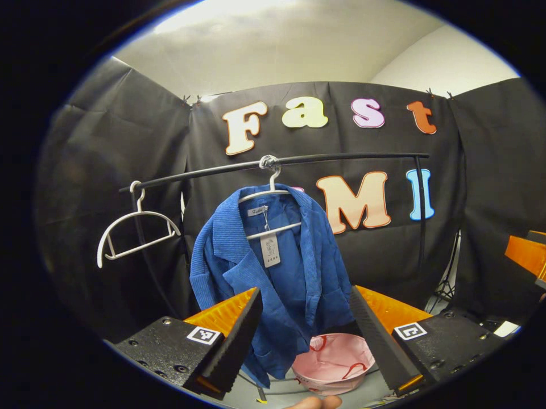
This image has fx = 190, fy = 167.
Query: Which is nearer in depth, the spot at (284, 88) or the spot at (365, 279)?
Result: The spot at (365, 279).
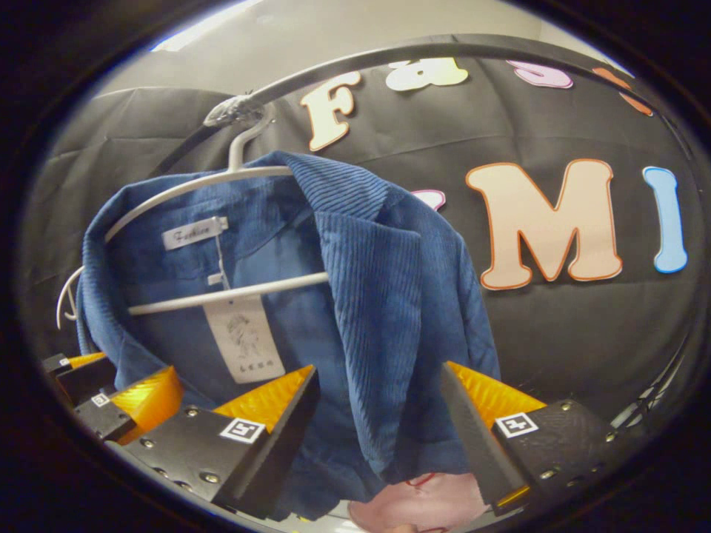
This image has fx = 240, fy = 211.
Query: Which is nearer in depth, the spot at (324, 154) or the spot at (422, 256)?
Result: The spot at (422, 256).
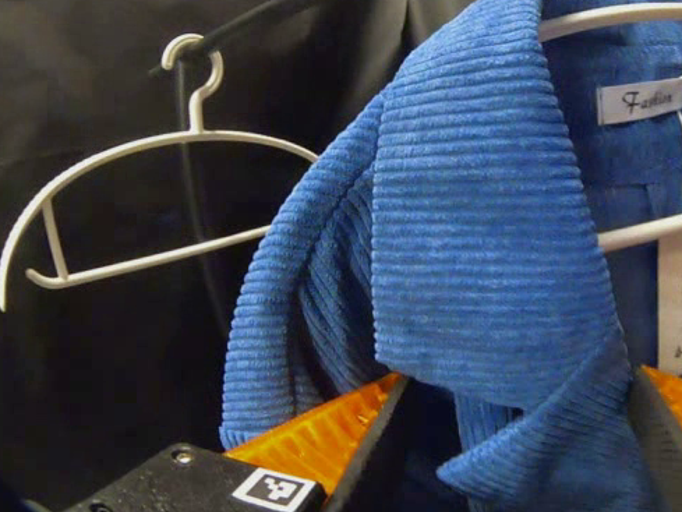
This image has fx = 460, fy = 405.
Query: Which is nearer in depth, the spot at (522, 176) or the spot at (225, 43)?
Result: The spot at (522, 176).
